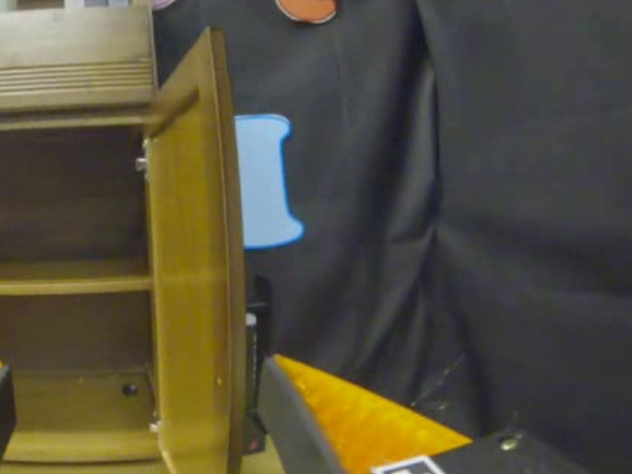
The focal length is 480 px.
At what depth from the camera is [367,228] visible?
3.469 ft

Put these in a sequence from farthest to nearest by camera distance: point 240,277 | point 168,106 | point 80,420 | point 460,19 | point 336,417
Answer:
point 460,19
point 80,420
point 168,106
point 240,277
point 336,417

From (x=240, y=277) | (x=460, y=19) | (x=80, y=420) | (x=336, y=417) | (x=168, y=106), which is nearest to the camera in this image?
(x=336, y=417)

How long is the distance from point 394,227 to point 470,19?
583 mm

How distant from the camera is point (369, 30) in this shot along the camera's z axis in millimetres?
1056

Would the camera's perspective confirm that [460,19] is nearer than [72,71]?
No

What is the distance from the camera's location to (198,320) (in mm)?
341

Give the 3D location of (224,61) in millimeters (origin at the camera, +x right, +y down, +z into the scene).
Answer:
(-51, -121, 265)

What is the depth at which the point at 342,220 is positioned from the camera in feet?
3.374

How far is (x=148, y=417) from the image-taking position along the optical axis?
659 millimetres

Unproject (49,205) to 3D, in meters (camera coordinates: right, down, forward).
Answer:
(-0.452, -0.055, 0.712)

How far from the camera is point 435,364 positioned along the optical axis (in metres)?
1.135

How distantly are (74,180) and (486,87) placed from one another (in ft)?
2.951

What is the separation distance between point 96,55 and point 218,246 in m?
0.347

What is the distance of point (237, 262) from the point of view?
0.886ft

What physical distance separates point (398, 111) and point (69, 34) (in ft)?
2.606

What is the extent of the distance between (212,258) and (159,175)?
18.4 cm

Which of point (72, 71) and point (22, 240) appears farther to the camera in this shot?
point (22, 240)

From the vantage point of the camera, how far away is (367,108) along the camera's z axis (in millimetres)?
1040

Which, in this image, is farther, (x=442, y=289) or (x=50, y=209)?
(x=442, y=289)

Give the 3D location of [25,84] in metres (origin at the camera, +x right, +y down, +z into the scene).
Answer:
(-0.309, -0.190, 0.418)

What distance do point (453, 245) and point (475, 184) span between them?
0.162m

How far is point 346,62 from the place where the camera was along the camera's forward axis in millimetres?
1033
